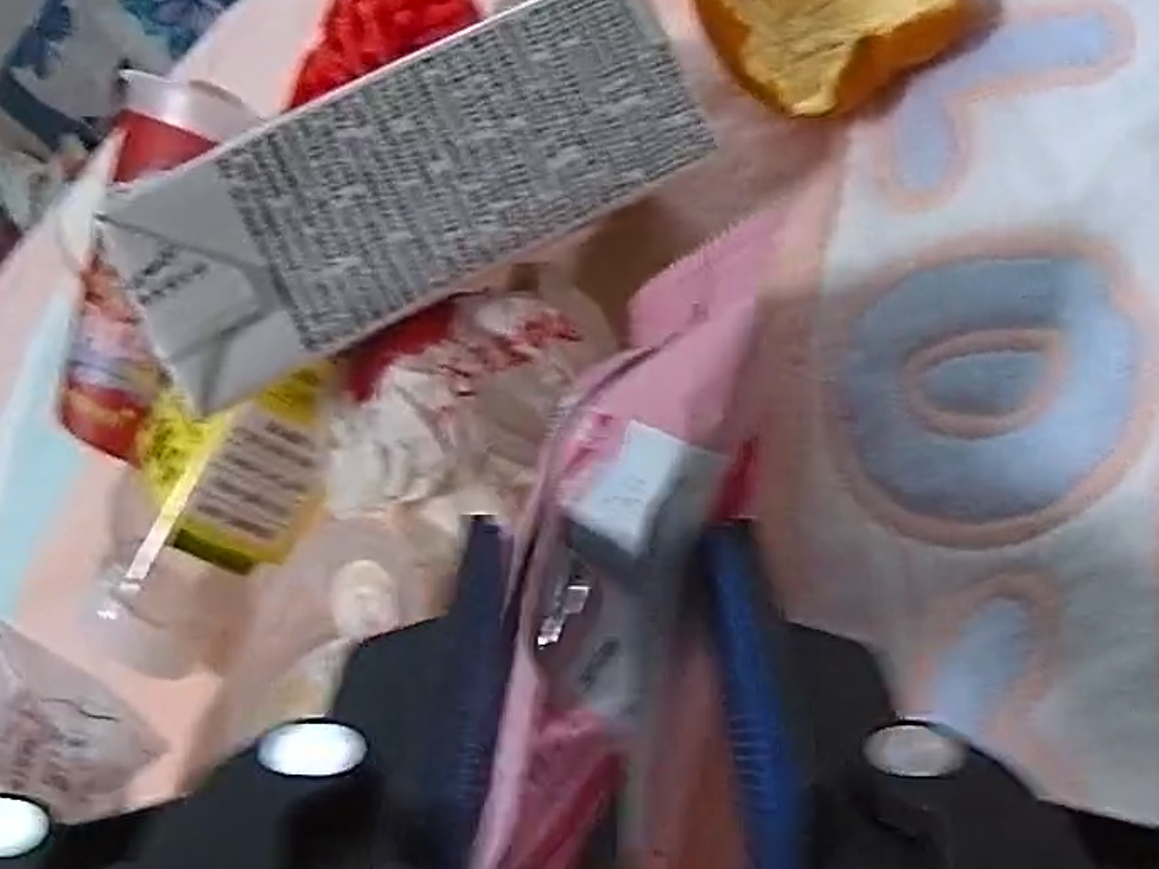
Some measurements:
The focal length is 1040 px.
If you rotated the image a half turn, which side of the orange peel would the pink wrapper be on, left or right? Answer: Right
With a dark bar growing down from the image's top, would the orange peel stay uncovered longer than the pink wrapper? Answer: No
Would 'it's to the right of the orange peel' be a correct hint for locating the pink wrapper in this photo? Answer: No
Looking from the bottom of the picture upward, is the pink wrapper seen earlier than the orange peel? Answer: Yes
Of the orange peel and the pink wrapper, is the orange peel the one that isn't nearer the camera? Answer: Yes
